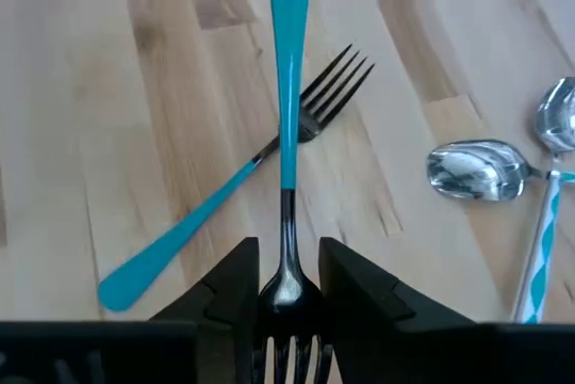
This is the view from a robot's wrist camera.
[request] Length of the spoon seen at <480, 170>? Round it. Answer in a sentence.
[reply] The longest visible dimension of the spoon seen at <480, 170> is 0.07 metres.
